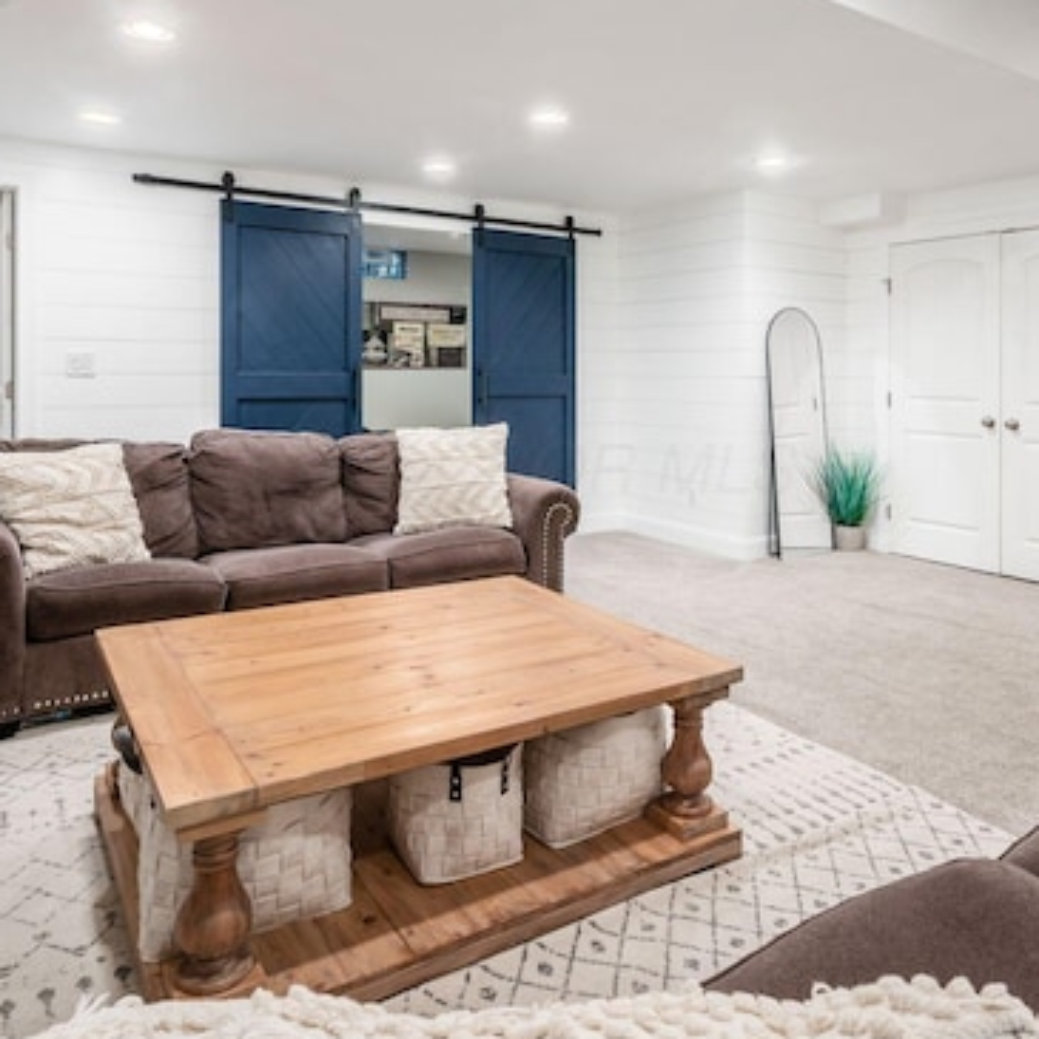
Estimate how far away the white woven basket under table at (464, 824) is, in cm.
192.4
